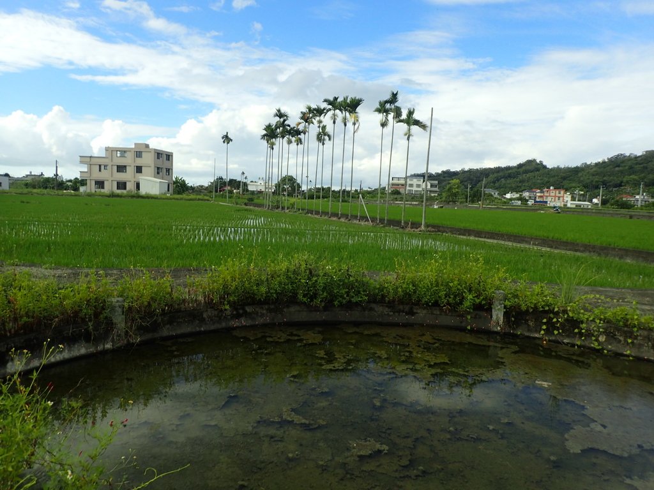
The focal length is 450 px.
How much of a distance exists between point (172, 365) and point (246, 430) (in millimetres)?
1755

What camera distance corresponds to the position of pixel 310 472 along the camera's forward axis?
339cm

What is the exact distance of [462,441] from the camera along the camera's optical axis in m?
3.92

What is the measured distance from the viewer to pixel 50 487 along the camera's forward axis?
2180 mm

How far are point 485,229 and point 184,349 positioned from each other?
20053 millimetres

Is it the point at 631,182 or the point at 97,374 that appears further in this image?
the point at 631,182

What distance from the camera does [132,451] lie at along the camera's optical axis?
3.56m

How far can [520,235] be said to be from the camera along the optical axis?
19.8 m

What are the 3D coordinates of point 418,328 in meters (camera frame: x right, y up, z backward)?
(1.42, -1.31, -7.00)

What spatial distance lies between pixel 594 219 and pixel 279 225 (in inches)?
1083

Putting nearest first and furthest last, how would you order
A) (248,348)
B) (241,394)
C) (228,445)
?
1. (228,445)
2. (241,394)
3. (248,348)

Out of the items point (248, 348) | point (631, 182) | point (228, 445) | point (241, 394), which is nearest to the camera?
point (228, 445)

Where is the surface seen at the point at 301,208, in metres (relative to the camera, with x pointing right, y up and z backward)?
(-2.73, 3.97, -48.34)

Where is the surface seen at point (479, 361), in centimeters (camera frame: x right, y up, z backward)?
(201, -153, -588)

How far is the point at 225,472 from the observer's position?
132 inches

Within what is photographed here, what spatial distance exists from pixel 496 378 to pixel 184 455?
3674mm

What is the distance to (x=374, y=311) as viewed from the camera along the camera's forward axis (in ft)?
23.4

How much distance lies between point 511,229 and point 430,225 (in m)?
4.42

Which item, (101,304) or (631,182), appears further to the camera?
(631,182)

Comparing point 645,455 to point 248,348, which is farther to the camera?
point 248,348

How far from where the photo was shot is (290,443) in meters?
3.75

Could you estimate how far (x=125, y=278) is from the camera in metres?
5.72

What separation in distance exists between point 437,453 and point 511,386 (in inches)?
74.0
